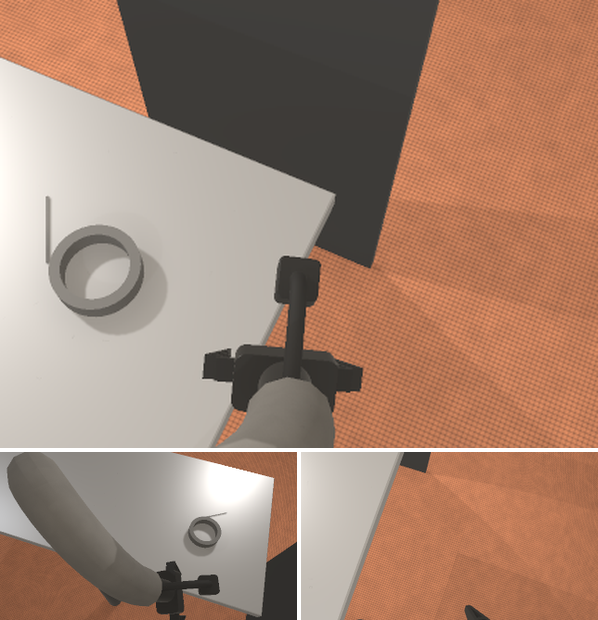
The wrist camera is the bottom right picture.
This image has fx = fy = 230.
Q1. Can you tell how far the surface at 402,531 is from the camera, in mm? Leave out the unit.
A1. 1128

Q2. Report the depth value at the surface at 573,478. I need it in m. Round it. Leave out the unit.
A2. 1.41

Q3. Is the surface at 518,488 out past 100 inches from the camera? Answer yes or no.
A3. no

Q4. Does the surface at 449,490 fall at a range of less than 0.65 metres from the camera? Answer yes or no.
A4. no

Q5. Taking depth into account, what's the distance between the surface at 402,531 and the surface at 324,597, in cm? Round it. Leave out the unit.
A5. 94

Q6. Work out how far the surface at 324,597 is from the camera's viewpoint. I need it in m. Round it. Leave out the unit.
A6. 0.20

